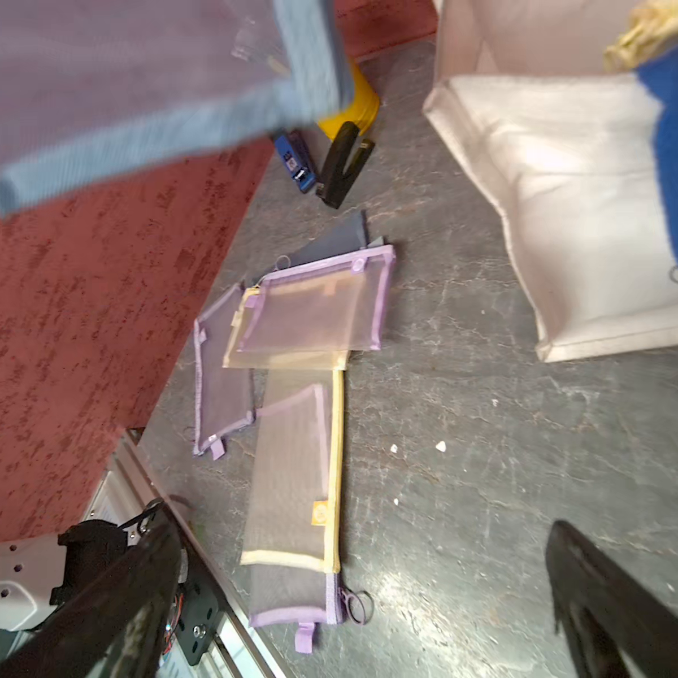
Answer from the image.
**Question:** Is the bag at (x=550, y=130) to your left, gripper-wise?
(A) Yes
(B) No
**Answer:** (B)

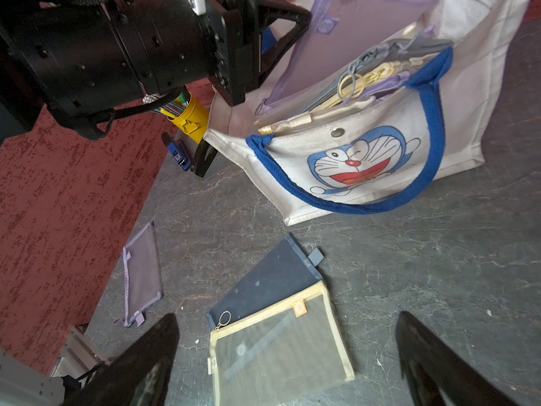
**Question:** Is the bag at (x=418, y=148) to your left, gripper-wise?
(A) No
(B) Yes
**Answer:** (A)

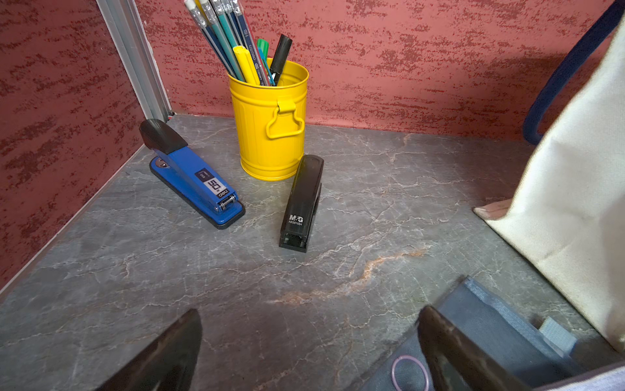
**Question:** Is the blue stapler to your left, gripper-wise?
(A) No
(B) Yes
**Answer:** (B)

